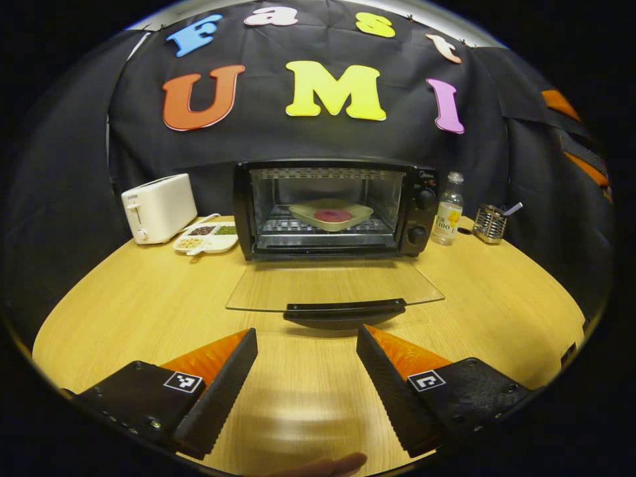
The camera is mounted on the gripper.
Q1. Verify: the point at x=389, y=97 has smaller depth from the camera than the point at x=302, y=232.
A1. no

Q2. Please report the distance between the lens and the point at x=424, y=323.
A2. 24.0 cm

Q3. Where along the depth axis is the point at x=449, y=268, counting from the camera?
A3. 36.2 cm

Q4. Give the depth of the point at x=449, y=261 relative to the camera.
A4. 38.6 cm

